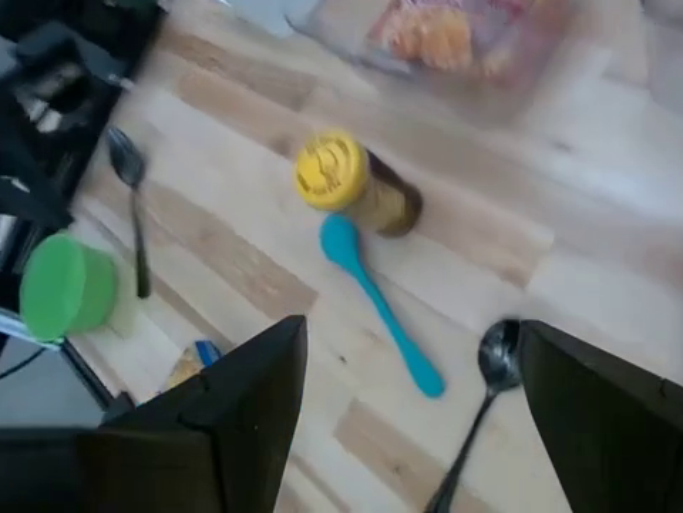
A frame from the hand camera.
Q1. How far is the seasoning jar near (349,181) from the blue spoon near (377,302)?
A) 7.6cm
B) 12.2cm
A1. B

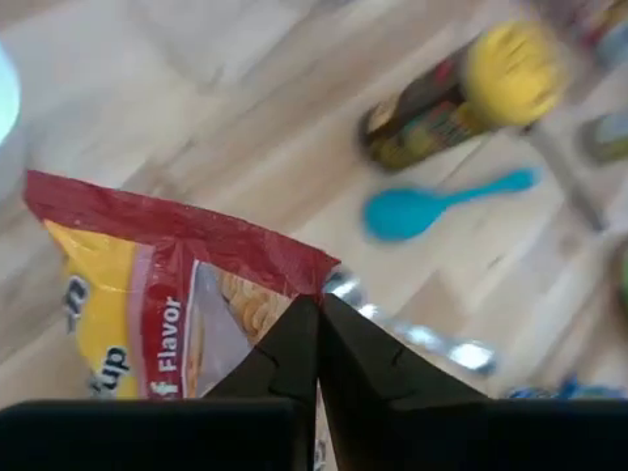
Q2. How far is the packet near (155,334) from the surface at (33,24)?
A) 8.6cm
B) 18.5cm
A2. B

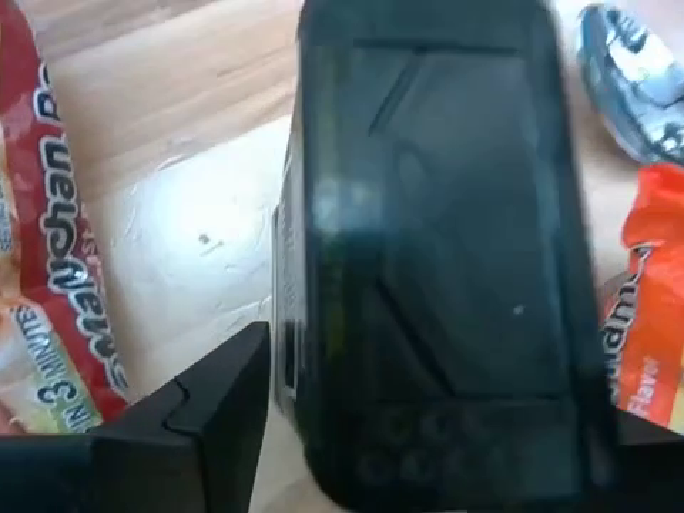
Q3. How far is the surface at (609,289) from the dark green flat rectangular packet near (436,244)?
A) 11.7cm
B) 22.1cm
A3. A

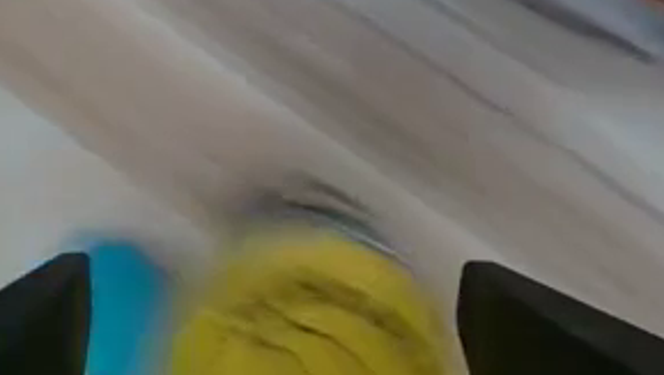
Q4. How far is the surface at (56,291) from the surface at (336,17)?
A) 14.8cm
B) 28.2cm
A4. A

